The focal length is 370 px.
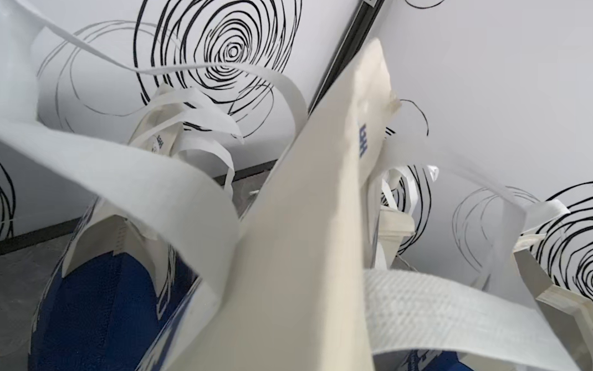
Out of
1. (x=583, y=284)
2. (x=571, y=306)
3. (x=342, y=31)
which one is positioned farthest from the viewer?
(x=342, y=31)

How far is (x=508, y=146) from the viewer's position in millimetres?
696

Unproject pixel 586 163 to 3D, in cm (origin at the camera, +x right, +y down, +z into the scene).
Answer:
(51.5, -3.5, 62.4)

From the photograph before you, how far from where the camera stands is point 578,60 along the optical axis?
0.603 m

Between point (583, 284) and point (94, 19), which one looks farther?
point (583, 284)

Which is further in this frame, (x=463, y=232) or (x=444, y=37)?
(x=463, y=232)

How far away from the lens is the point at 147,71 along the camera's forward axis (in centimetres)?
53.8

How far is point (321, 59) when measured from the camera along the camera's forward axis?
2.751 ft

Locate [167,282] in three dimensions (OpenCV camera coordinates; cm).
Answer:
(-10.6, 7.7, 31.7)

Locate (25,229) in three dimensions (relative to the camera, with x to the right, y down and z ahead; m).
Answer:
(-0.374, 0.059, 0.544)

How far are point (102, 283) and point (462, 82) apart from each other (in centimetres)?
69.2

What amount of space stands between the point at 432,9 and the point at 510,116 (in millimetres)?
251

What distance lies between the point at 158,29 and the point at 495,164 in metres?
0.632

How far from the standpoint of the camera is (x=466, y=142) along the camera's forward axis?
2.437 feet

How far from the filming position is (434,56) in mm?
751

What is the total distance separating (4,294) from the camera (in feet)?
1.488

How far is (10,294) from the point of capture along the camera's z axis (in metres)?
0.455

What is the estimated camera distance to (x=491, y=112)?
2.309 ft

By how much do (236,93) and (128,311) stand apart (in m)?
0.456

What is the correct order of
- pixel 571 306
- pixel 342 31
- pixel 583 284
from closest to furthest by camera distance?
pixel 571 306
pixel 583 284
pixel 342 31

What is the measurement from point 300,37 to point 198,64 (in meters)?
0.236

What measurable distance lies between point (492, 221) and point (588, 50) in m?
0.327
